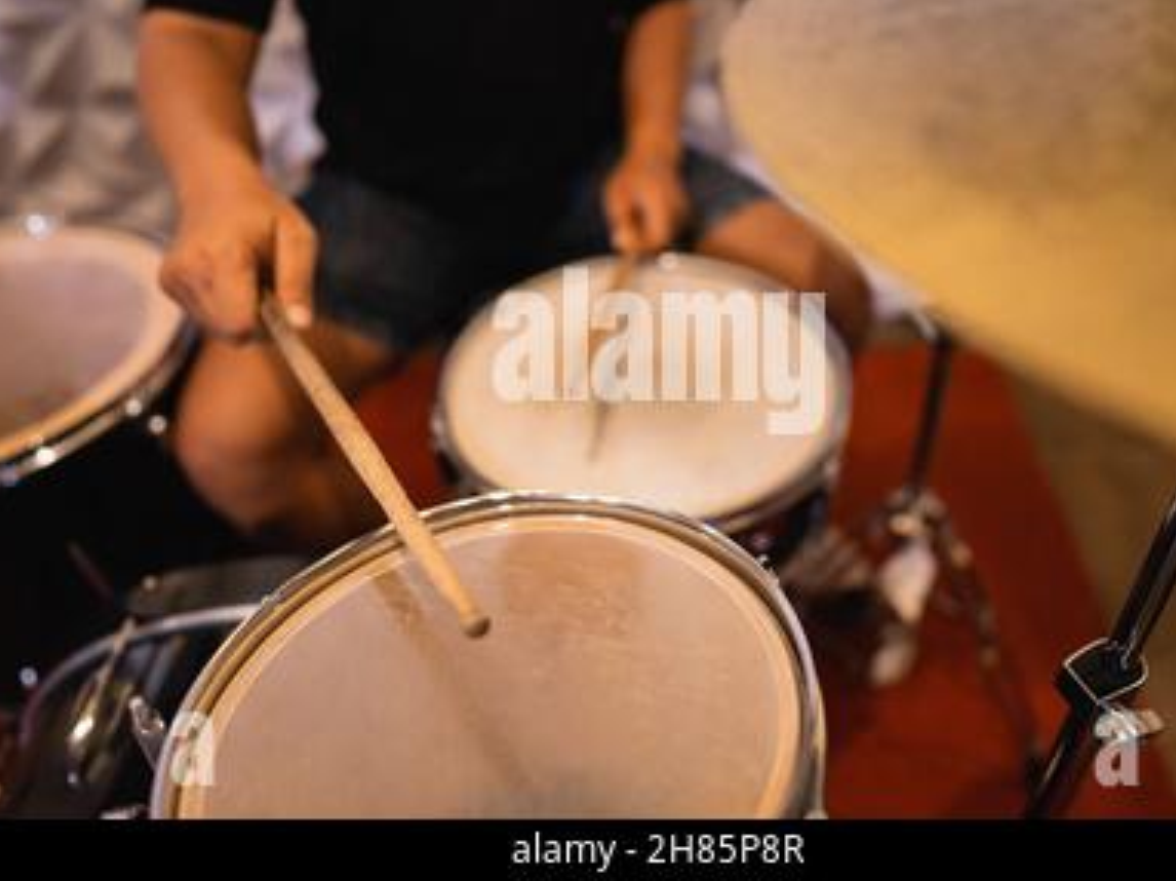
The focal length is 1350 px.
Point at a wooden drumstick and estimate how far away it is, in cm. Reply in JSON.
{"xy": [370, 466], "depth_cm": 77.5}
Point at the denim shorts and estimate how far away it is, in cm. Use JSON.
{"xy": [472, 251], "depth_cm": 128.1}
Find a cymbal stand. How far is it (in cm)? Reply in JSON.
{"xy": [949, 549], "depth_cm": 137.1}
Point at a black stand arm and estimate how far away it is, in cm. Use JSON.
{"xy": [1125, 645], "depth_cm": 84.5}
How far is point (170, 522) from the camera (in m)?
1.11
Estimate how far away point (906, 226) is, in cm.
66.8
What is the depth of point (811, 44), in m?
0.76
